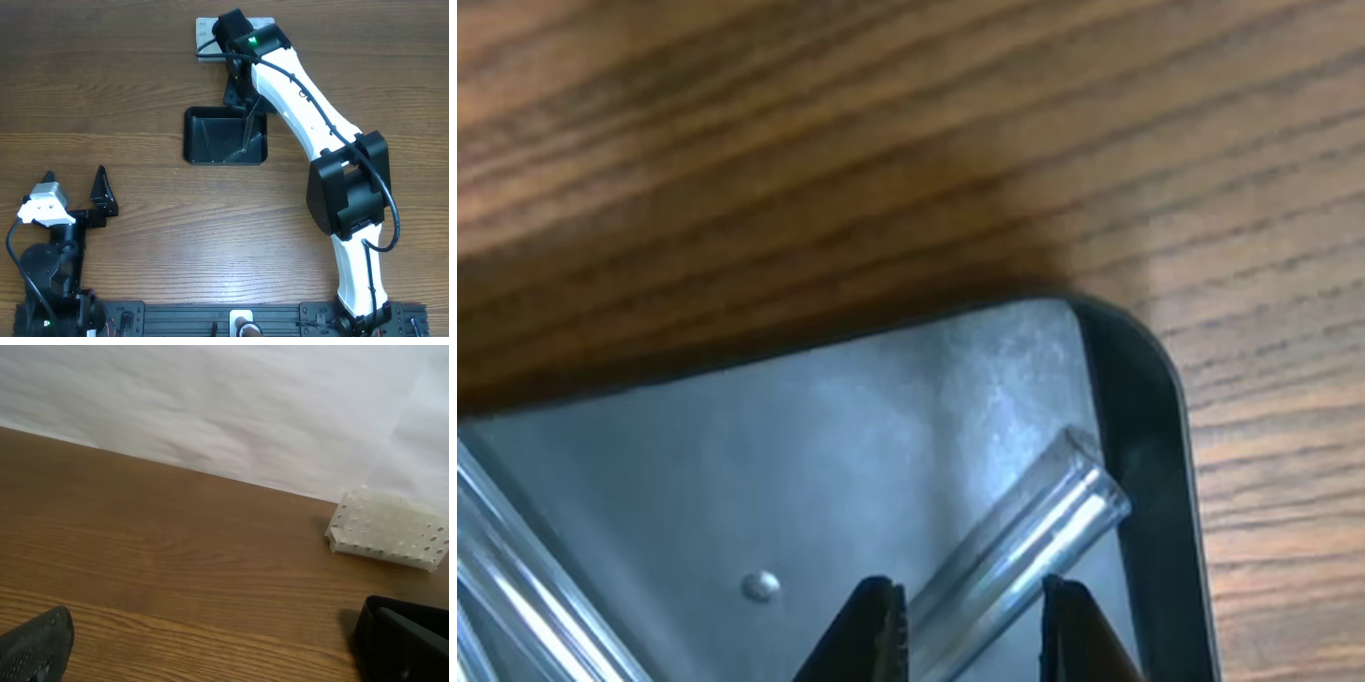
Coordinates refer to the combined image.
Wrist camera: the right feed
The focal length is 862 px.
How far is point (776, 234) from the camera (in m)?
0.166
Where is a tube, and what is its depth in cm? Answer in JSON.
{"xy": [1028, 538], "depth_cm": 18.6}
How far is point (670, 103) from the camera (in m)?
0.158
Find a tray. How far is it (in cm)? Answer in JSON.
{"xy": [1179, 541], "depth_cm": 17.0}
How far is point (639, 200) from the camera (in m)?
0.163
